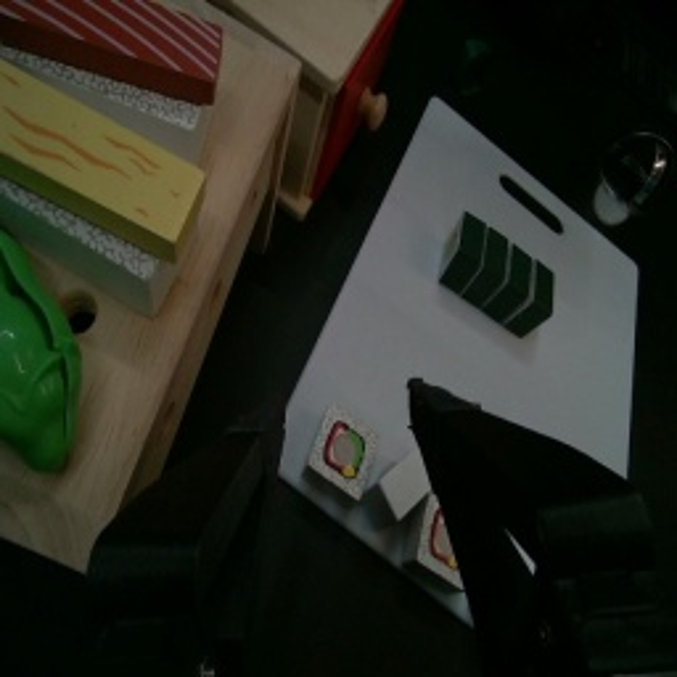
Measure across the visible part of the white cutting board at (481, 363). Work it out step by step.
Real span ≈ 27.7 cm
Edges: (338, 296), (628, 432)
Span in pixels = √((628 - 338)² + (432 - 296)²) = 320 px
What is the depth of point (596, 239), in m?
0.443
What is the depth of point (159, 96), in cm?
15.7
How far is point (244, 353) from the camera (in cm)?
28.9
